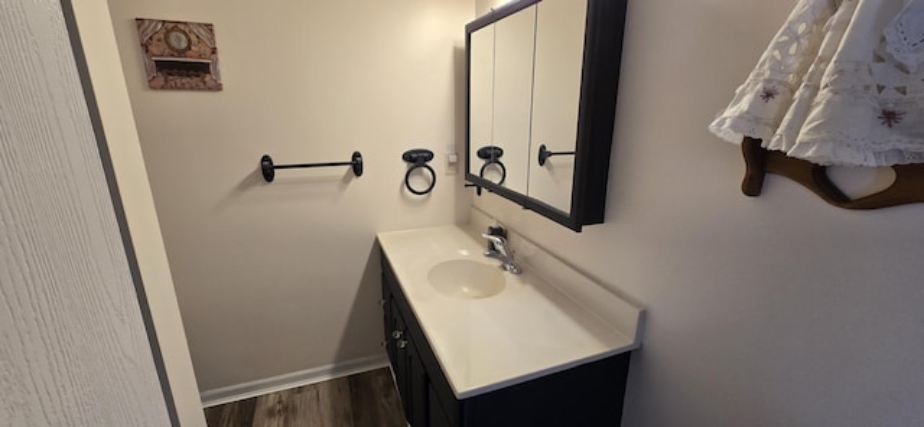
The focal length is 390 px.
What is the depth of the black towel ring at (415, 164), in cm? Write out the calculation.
Opposite edges: (418, 148), (419, 195)
True size ~ 23.3 cm
Apparent size = sqrt((419 - 418)**2 + (195 - 148)**2) = 47 px
Depth = focal length * true size / apparent size = 390 * 23.3 / 47 = 193.3 cm
